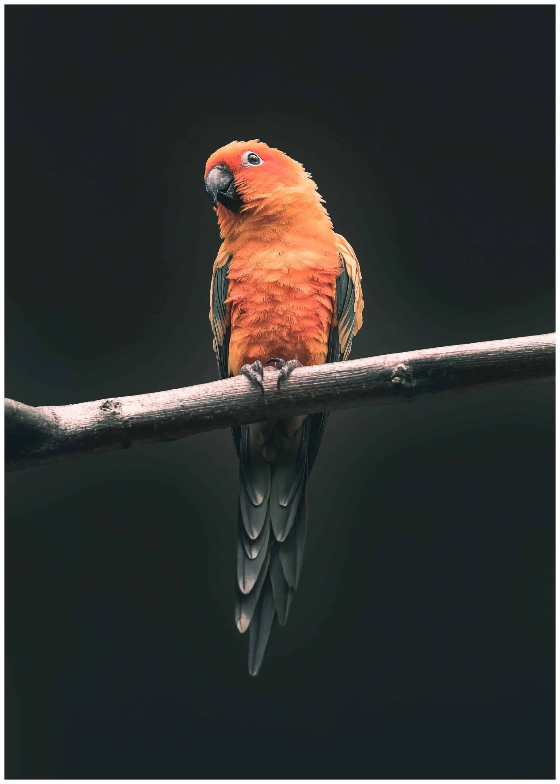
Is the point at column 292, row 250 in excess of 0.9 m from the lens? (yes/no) no
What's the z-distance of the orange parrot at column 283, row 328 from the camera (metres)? about 0.406 m
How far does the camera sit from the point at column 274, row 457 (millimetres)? about 421 mm
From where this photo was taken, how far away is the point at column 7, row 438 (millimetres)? about 345 mm
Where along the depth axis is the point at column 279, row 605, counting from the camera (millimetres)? about 395 mm
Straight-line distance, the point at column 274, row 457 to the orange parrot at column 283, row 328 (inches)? about 2.8 in
